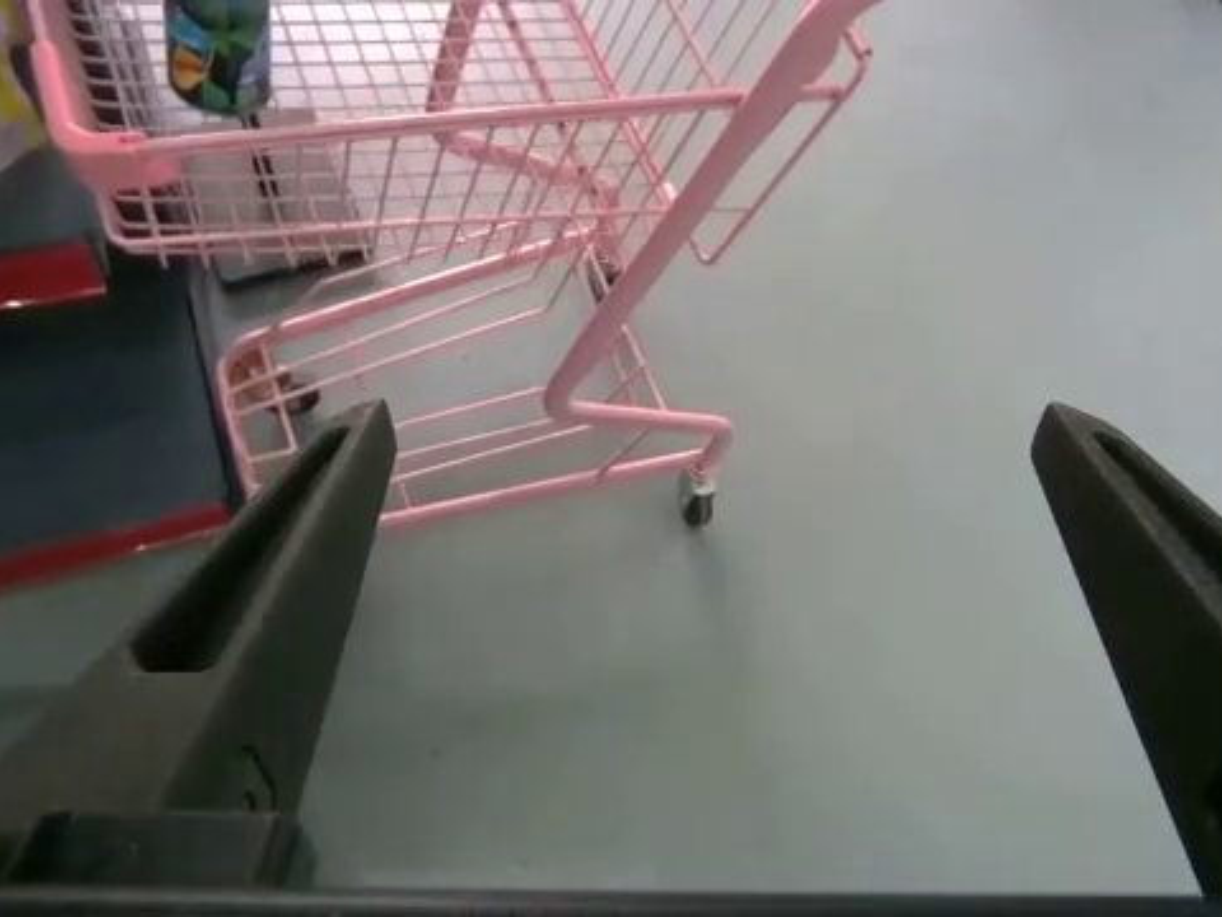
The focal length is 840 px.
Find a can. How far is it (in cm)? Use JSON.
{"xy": [217, 52], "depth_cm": 53.4}
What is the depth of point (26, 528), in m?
0.89
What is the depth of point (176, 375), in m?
0.98
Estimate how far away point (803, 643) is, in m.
1.18
